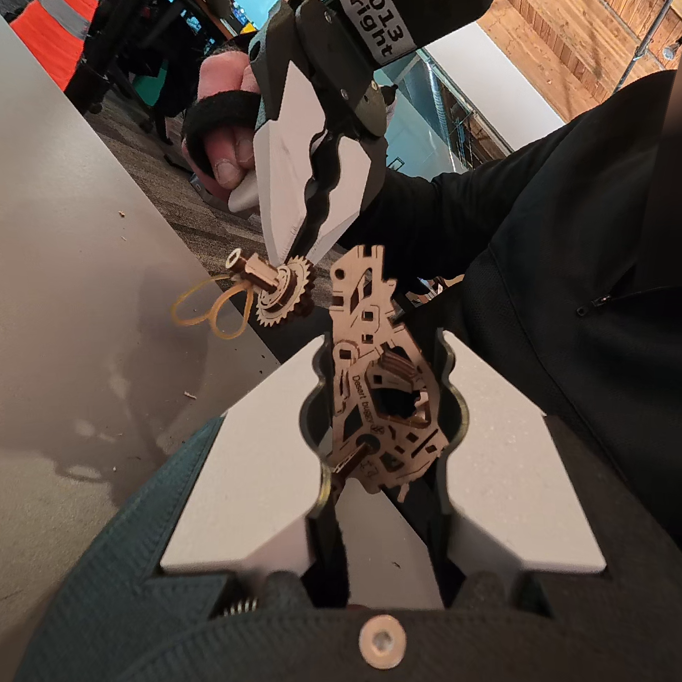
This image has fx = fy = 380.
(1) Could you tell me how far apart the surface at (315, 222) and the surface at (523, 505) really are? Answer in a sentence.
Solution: The distance is about 161mm.
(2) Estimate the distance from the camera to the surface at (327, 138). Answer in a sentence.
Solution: The camera is 236mm from the surface at (327, 138).
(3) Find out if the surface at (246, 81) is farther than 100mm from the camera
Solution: yep
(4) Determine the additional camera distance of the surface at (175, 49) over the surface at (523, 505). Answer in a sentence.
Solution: The surface at (175, 49) sits 2376mm further back.
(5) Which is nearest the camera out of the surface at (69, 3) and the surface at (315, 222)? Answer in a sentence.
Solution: The nearer one is the surface at (315, 222).
